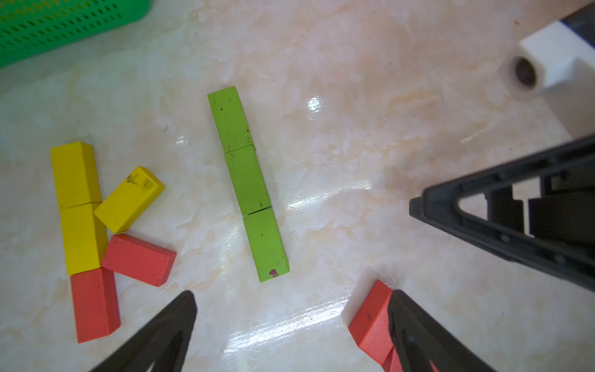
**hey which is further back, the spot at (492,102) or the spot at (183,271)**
The spot at (492,102)

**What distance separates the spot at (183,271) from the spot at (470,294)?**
12 inches

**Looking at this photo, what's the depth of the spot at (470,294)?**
9 inches

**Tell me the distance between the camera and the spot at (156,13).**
9 inches

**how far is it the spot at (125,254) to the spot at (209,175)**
4 inches

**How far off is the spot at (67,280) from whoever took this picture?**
8 inches

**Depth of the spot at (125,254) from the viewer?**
8 inches

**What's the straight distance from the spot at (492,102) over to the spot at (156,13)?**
16 inches

